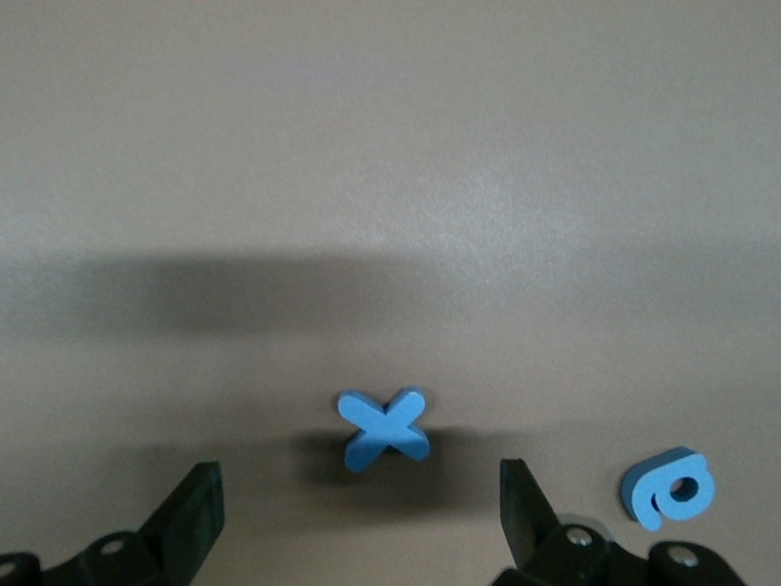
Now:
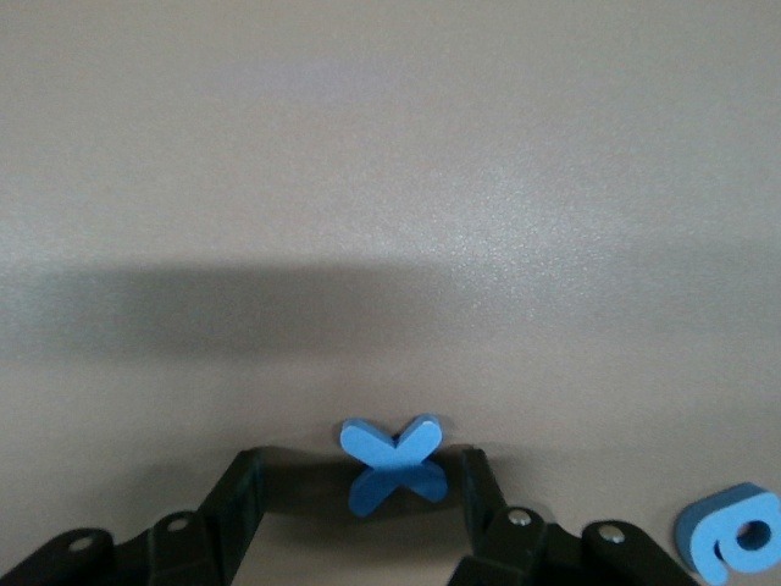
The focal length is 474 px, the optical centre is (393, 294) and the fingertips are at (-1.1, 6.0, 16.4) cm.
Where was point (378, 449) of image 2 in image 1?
[371, 416]
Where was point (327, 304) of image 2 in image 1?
[328, 291]
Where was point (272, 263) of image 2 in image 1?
[280, 254]
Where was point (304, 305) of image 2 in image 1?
[307, 292]
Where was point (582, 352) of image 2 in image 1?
[546, 335]
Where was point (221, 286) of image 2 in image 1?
[235, 274]
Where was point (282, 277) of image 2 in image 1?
[289, 267]
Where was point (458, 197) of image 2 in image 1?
[442, 200]
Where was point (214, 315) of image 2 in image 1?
[228, 300]
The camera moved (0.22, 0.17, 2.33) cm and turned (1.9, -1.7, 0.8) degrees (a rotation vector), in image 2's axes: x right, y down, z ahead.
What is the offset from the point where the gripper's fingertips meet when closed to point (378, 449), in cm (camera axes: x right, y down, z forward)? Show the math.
Same point in image 1: (371, 416)
Lens distortion: small
Without the rotation = (371, 416) rotated by (-1.9, 1.7, -0.8) degrees = (387, 433)
Shift in y = 433 - 449 = -16 px
Pixels from centre = 433 - 294 = 139 px
Depth = (focal length * move down - pixels from centre * move ahead) / shift = (474 * 0.17 - 139 * 2.33) / (-16) = (80.58 - 323.87) / (-16) = -243.29 / (-16) = 15.2 cm
Right of the camera = (x - centre x) * depth / focal length = (378 - 393) * 15.2 / 474 = -0.5 cm
Down from the camera = (y - centre y) * depth / focal length = (449 - 294) * 15.2 / 474 = 5.0 cm
From the fingertips = (right, down, depth) - fingertips = (-0.5, 5.0, 15.2) - (-1.1, 6.0, 16.4) = (0.6, -1.0, -1.2) cm
Between the fingers? maybe
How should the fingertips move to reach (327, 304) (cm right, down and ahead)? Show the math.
Same point in image 1: (328, 291)
Lens distortion: small, but there's too little parallax to triangulate reliably
Depth by eye ~ 14.9 cm
Right of the camera = (x - centre x) * depth / focal length = (327 - 393) * 14.9 / 474 = -2.1 cm
Down from the camera = (y - centre y) * depth / focal length = (304 - 294) * 14.9 / 474 = 0.3 cm
From the fingertips = (right, down, depth) - fingertips = (-2.1, 0.3, 14.9) - (-1.1, 6.0, 16.4) = (-1.0, -5.7, -1.5) cm
Between the fingers? no
